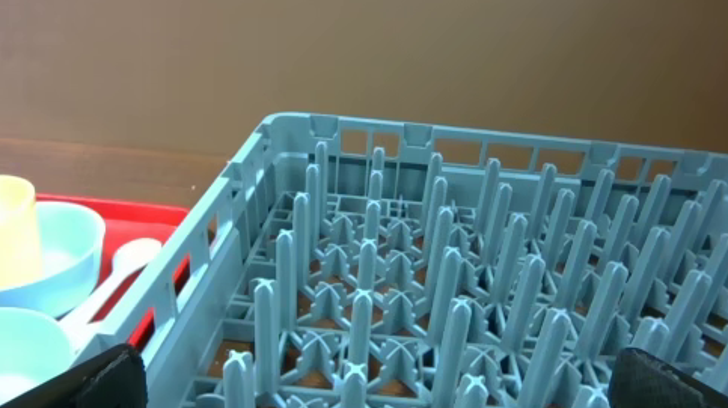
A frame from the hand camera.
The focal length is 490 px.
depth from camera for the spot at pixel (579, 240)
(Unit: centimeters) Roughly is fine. Around 37cm.
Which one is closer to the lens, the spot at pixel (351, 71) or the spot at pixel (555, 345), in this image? The spot at pixel (555, 345).
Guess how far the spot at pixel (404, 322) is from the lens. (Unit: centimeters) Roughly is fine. Around 36cm.
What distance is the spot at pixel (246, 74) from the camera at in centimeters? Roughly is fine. Around 59cm.
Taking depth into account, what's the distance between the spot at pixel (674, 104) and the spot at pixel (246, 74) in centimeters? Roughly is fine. Around 52cm.
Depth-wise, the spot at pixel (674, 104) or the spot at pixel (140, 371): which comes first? The spot at pixel (140, 371).
